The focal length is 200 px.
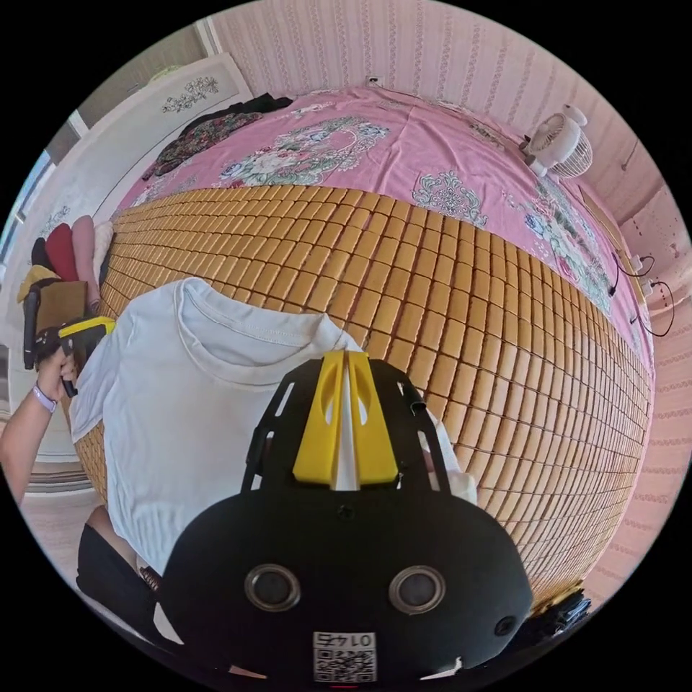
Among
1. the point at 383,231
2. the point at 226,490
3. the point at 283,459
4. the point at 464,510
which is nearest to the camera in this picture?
the point at 464,510

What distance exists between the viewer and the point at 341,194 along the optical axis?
8.79 inches

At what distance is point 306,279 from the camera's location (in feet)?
0.66

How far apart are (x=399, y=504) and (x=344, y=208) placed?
11.12 inches

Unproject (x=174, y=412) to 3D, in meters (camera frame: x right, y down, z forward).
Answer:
(-0.202, 0.071, 0.185)

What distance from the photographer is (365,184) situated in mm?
226

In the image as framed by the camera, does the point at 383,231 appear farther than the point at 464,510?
Yes

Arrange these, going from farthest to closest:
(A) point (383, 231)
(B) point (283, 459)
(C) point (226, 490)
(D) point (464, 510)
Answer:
1. (A) point (383, 231)
2. (C) point (226, 490)
3. (B) point (283, 459)
4. (D) point (464, 510)

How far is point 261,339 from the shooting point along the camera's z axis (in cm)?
18.3

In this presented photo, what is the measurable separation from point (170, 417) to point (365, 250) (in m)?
0.30

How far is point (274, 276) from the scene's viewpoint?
0.671 feet

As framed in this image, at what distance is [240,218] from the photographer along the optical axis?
233 mm

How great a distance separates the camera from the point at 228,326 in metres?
0.19

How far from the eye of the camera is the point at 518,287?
18.1cm

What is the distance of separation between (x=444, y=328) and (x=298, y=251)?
0.18 meters

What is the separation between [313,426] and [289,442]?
1.1cm

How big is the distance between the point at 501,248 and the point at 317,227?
0.24 m

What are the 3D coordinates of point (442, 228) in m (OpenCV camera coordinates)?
(0.122, -0.154, 0.203)

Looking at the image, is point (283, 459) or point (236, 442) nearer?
point (283, 459)

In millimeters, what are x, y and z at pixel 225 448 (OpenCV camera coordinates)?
(-120, 97, 172)

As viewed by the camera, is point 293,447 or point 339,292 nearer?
point 293,447

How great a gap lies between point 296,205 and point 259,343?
198 mm

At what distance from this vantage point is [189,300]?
0.636ft
